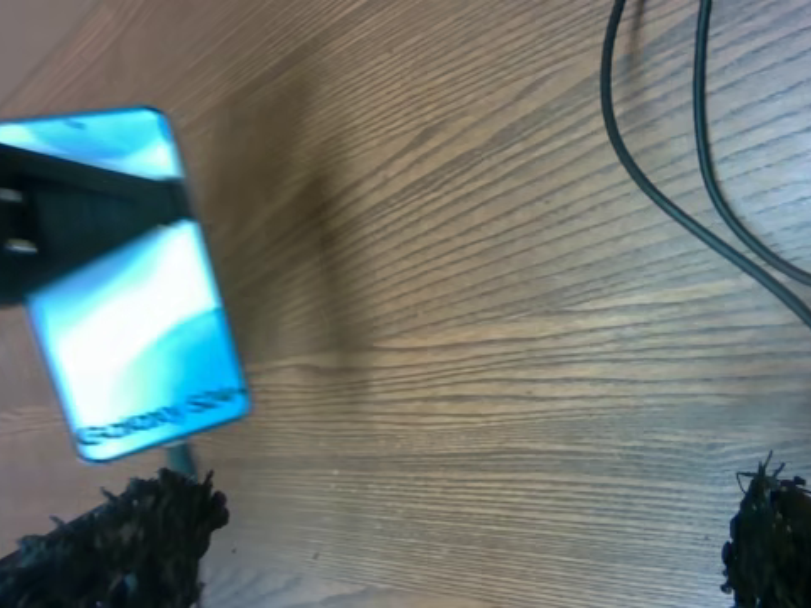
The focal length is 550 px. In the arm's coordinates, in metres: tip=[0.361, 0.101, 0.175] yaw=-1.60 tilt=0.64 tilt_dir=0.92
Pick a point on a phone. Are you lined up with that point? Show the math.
Phone: pixel (130, 326)
Where the gripper would land if lowered straight down: (686, 355)
Error right in the picture ≈ -0.216 m
Error up in the picture ≈ 0.011 m
Picture right, in the arm's axes = (cos(yaw), sin(yaw)) = (cos(-1.60), sin(-1.60)) = (-0.029, -1.000)
Picture up, in the arm's axes = (-sin(yaw), cos(yaw)) = (1.000, -0.029)
Move = error right · picture right + error up · picture up = -0.216 · (-0.029, -1.000) + 0.011 · (1.000, -0.029) = (0.017, 0.216) m
Target = tip + move = (0.361, 0.101) + (0.017, 0.216) = (0.378, 0.317) m
Length of the move = √(0.017² + 0.216²) = 0.217 m
Lined up (within 0.02 m)? 0.217 ≥ 0.02, so no
